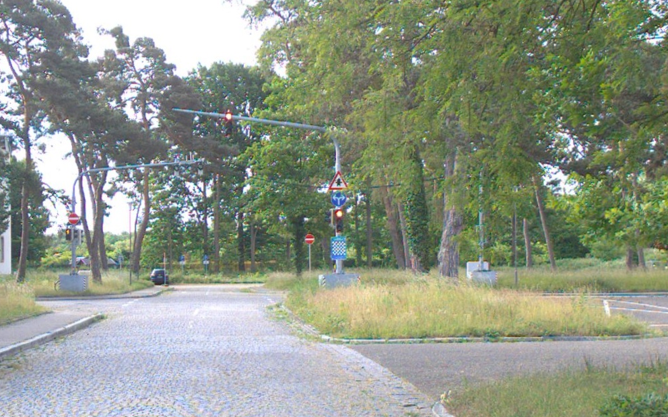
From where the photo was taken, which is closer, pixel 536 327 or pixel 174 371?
pixel 174 371

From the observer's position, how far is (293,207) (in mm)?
69783

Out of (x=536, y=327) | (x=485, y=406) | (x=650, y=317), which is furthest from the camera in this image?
(x=650, y=317)

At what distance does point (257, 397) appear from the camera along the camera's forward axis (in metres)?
12.7

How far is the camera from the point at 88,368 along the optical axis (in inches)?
645

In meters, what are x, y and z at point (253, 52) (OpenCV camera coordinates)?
(-1.01, -1.86, 13.66)

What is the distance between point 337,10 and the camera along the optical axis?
39.2ft

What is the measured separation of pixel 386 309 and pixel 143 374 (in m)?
12.6

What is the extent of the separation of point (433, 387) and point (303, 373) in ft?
7.13

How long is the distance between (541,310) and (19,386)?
13.3m

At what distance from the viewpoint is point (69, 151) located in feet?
192

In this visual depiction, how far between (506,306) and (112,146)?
137 feet

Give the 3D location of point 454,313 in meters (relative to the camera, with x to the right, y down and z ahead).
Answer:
(2.71, 2.27, 24.87)

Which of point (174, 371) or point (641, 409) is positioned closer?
point (641, 409)

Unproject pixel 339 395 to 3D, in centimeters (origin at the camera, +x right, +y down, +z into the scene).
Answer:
(6, 215, 1309)

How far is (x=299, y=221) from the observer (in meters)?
72.9

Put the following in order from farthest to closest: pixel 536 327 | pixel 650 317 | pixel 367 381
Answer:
1. pixel 650 317
2. pixel 536 327
3. pixel 367 381

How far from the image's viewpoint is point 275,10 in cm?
1289

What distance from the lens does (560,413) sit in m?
9.19

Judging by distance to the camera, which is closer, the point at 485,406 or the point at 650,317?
the point at 485,406

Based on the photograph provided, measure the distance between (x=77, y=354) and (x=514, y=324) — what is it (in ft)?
30.9

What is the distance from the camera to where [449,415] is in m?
11.2

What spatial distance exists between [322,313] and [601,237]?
20240mm
